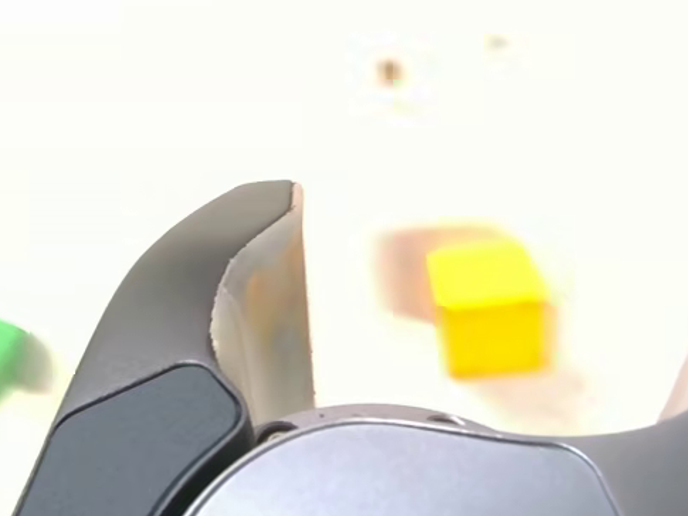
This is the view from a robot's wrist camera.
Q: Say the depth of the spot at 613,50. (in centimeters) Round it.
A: Roughly 21 centimeters from the viewpoint.
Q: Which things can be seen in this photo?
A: Gripper, yellow block, green object, white surface, small dark spots
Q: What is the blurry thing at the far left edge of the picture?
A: A green object, partly out of view
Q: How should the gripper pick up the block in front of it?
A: Close the jaws on opposite sides
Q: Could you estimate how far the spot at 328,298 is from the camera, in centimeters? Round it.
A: That's 27 centimeters.
